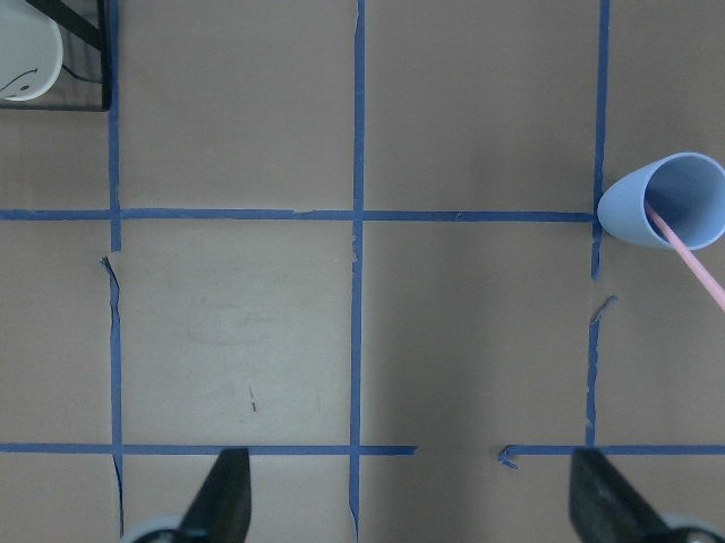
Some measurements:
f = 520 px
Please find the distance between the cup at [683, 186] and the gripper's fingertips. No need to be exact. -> 17in from the fingertips.
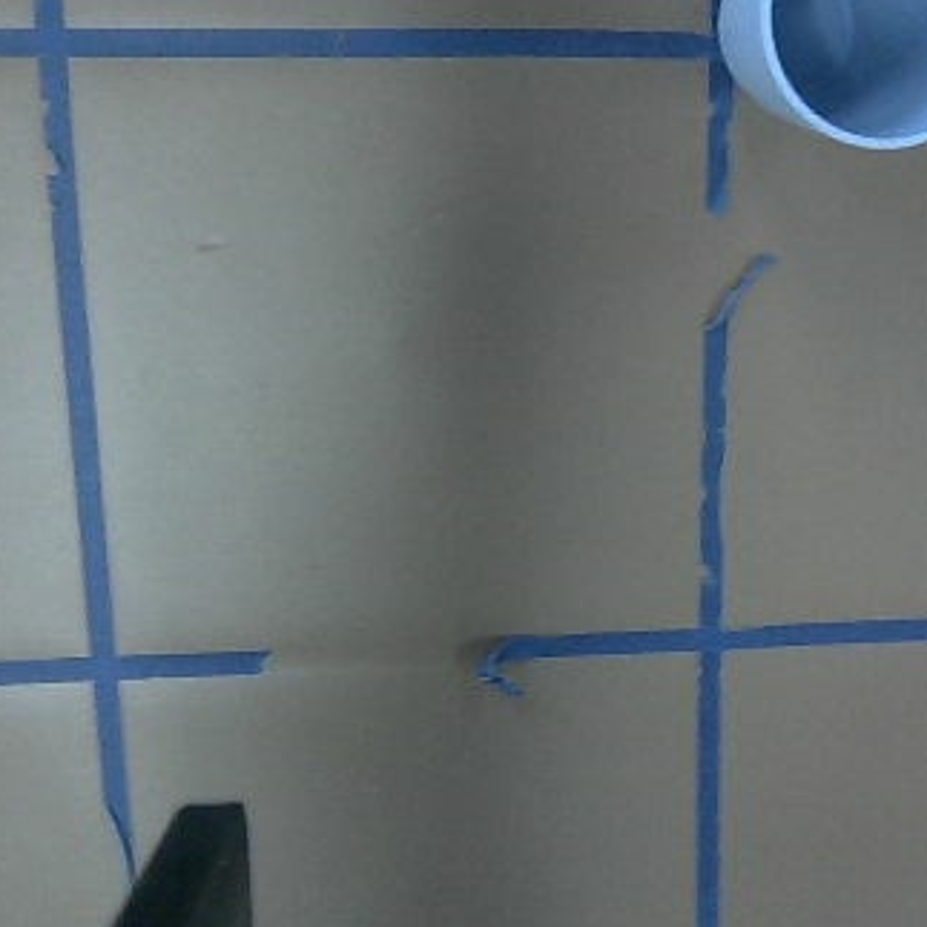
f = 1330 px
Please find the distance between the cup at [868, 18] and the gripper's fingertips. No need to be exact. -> 15in from the fingertips.
